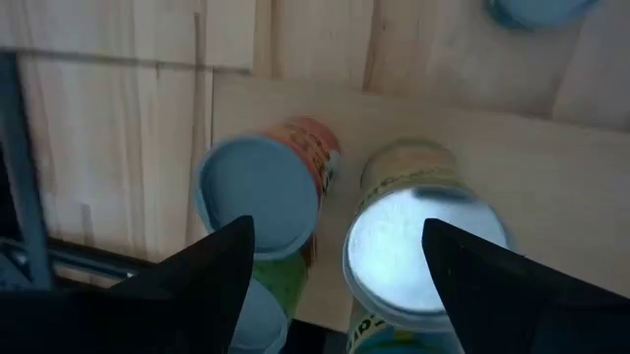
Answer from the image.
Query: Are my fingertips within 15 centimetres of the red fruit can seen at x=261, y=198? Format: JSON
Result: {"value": true}
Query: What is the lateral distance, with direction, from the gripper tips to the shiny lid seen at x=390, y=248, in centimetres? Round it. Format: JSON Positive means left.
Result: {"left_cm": -2}
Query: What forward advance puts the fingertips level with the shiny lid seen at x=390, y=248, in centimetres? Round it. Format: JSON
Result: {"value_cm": 2}
